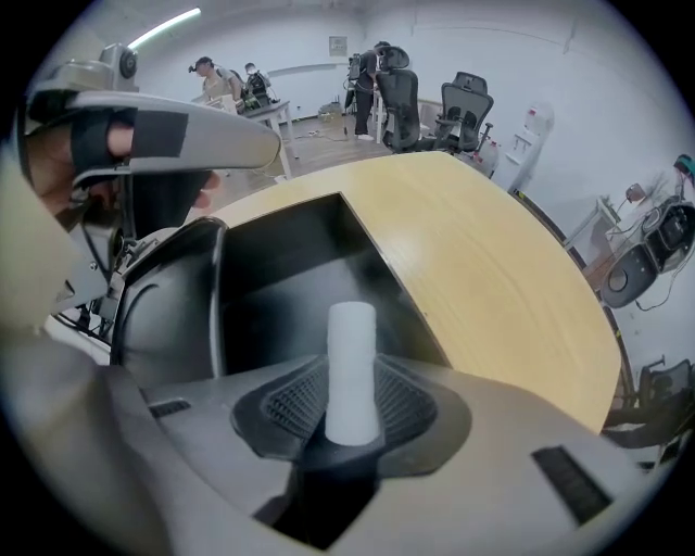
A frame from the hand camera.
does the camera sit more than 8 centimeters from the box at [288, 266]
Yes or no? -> yes
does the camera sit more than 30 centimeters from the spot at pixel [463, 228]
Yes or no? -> no
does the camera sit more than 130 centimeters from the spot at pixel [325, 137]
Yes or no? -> yes
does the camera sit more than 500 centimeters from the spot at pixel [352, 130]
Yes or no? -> no
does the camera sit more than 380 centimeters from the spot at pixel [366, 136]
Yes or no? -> no
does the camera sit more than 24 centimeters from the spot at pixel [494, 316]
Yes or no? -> no
